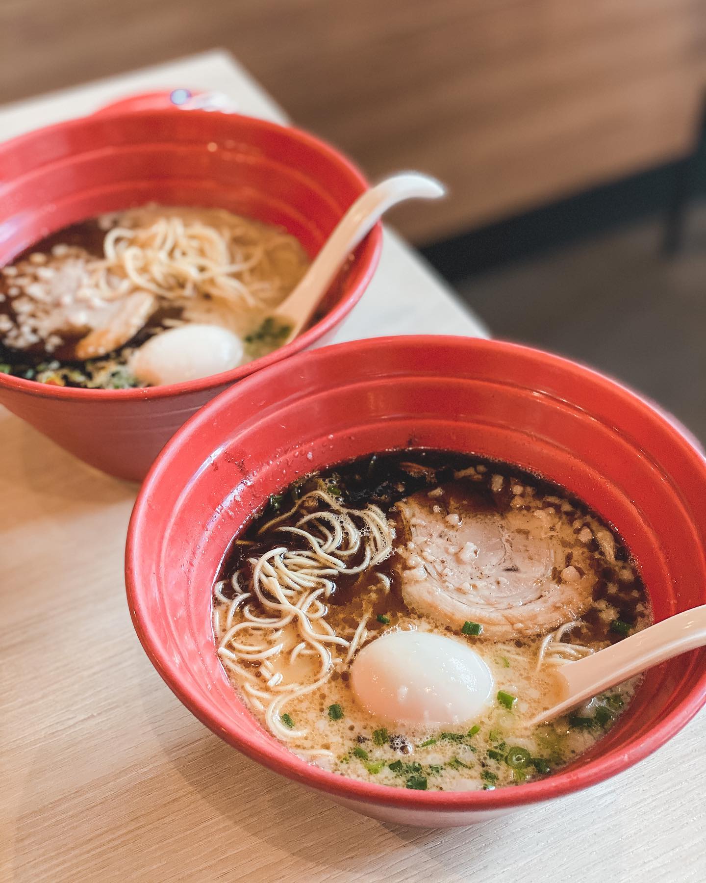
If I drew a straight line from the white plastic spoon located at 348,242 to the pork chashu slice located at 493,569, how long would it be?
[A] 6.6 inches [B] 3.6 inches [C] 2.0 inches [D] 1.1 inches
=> [A]
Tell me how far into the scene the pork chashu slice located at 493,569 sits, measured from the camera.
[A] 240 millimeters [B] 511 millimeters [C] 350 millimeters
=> [B]
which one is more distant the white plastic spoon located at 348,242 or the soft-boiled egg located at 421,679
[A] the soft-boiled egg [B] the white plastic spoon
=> [B]
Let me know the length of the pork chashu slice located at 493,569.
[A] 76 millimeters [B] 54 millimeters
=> [A]
